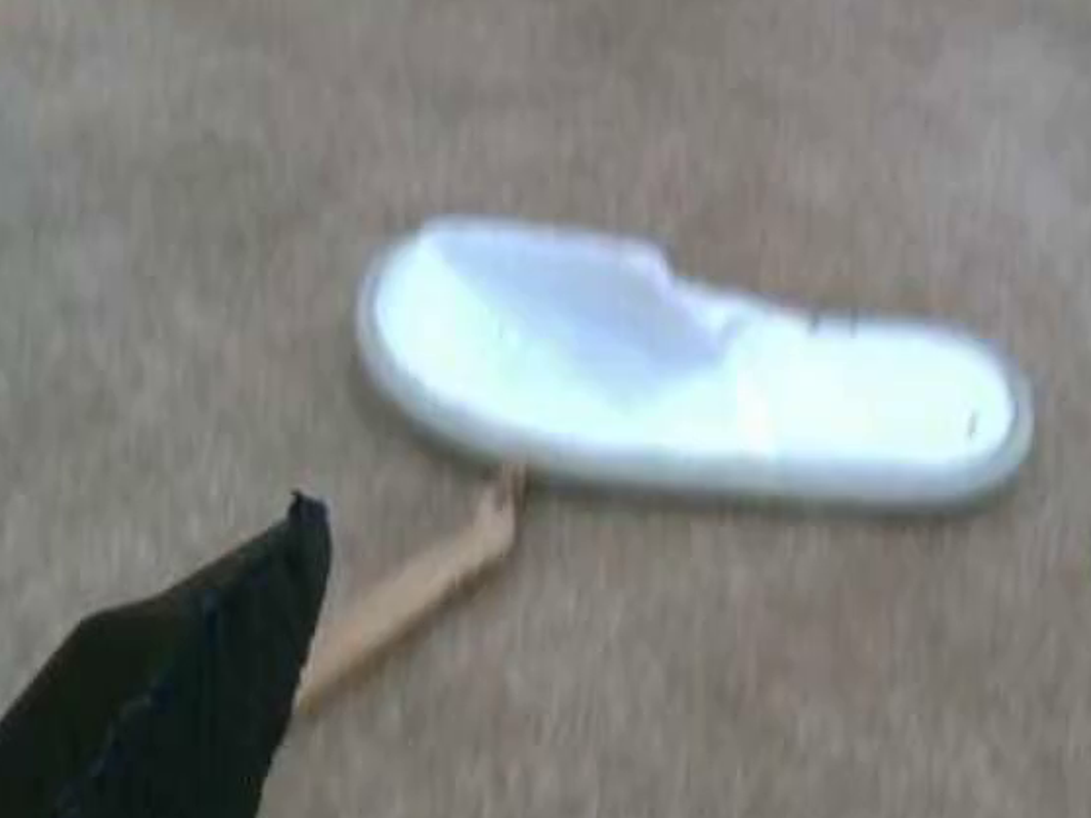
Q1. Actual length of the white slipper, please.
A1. Around 27.8 centimeters

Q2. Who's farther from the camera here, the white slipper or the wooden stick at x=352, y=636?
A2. The white slipper

